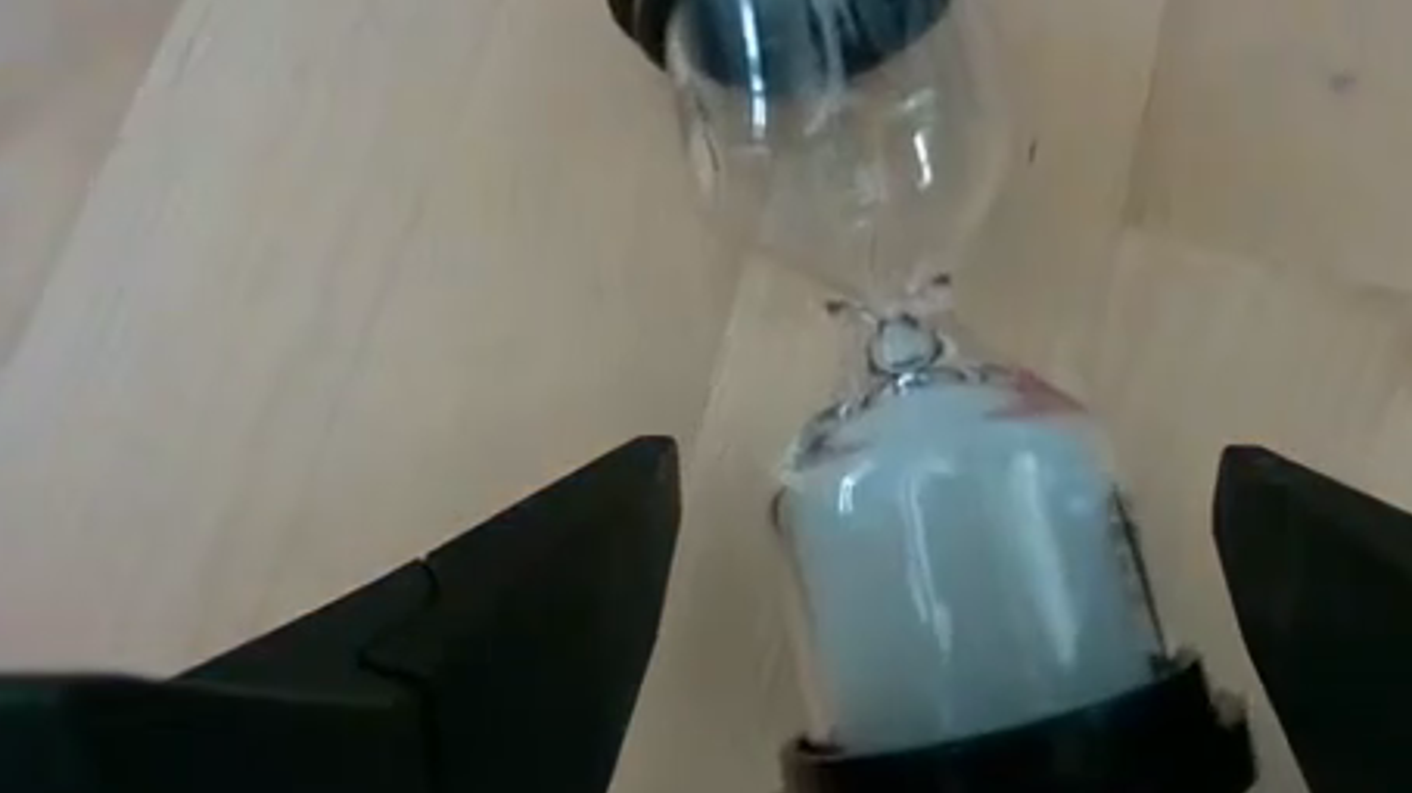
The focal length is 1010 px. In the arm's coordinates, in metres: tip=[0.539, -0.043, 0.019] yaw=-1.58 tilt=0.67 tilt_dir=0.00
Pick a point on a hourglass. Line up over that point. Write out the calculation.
Hourglass: at (887, 331)
Going straight down, the gripper lands at: (942, 484)
Offset right in the image: about -0.006 m
Offset up in the image: about 0.016 m
Image right, in the arm's axes = (cos(yaw), sin(yaw)) = (cos(-1.58), sin(-1.58)) = (-0.009, -1.000)
Image up, in the arm's axes = (-sin(yaw), cos(yaw)) = (1.000, -0.009)
Move = offset right * image right + offset up * image up = -0.006 * (-0.009, -1.000) + 0.016 * (1.000, -0.009) = (0.016, 0.006) m
Goal = tip + move = (0.539, -0.043) + (0.016, 0.006) = (0.555, -0.037) m
Length of the move = sqrt(0.016^2 + 0.006^2) = 0.017 m
Lined up to begin with (within 0.02 m)? 0.017 < 0.02, so yes
